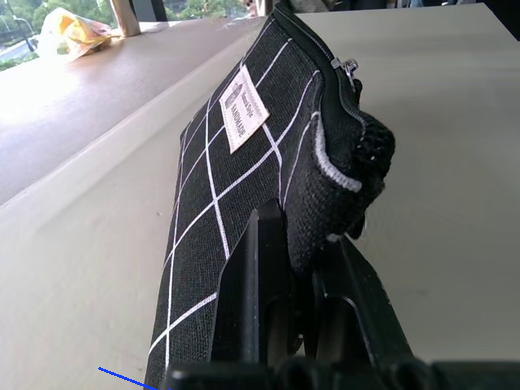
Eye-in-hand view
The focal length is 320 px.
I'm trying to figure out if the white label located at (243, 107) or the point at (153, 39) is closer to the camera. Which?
The white label located at (243, 107).

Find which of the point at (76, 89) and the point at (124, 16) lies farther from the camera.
The point at (124, 16).

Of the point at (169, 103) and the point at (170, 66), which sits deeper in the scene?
The point at (170, 66).

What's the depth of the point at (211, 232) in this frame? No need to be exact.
13 centimetres.

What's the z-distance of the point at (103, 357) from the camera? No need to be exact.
12 centimetres.

